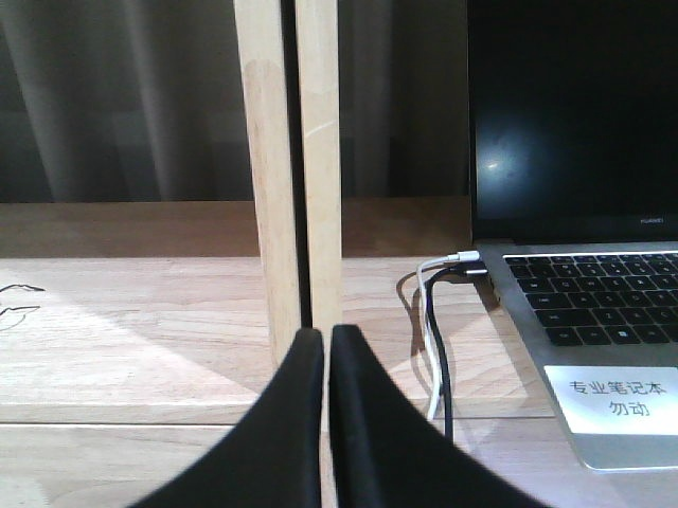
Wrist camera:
- Along the gripper's pointing direction, how far is the fingertip plane from the small white sticker (millimetres)?
= 144
- If the end effector should aim straight at the small white sticker, what in-plane move is needed (millimetres)?
= 159 to the right, 130 down
